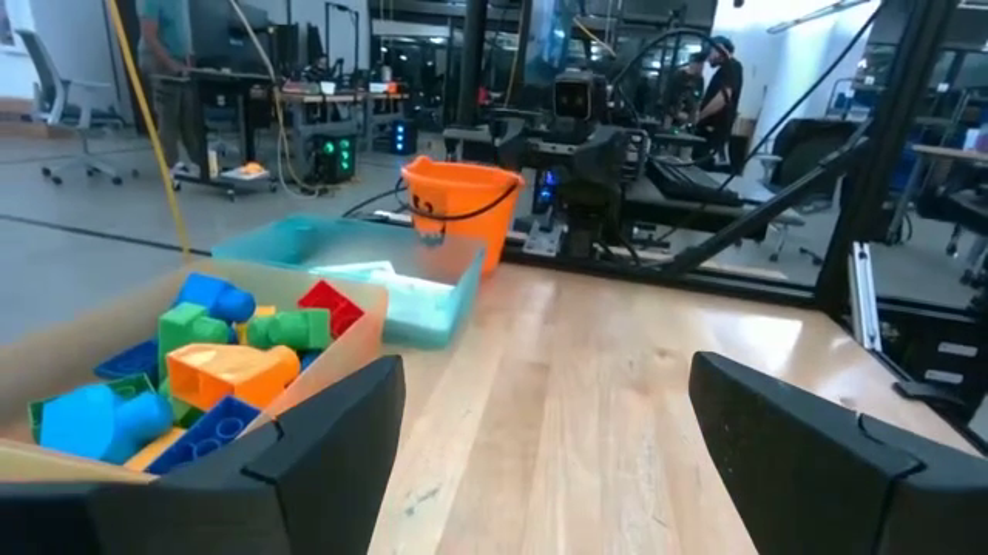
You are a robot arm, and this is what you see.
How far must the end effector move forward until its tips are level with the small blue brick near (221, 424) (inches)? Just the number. 5.2
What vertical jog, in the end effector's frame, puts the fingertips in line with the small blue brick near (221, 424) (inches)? 4.4 down
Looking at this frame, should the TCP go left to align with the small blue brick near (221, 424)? yes
